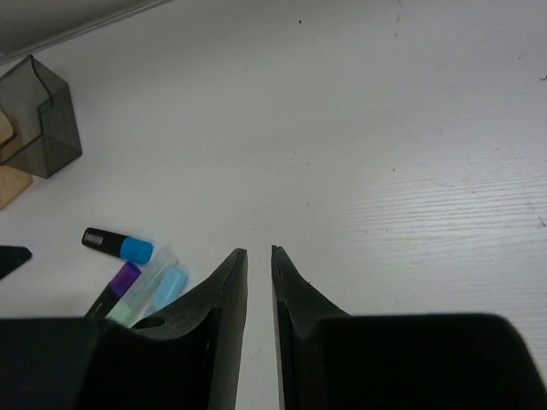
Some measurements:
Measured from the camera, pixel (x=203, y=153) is 16.3 inches away.
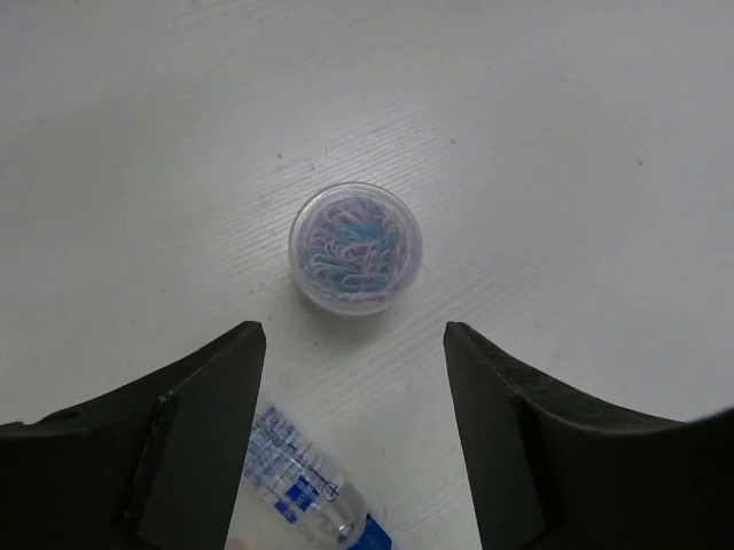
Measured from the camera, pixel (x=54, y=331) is 8.6 inches away.
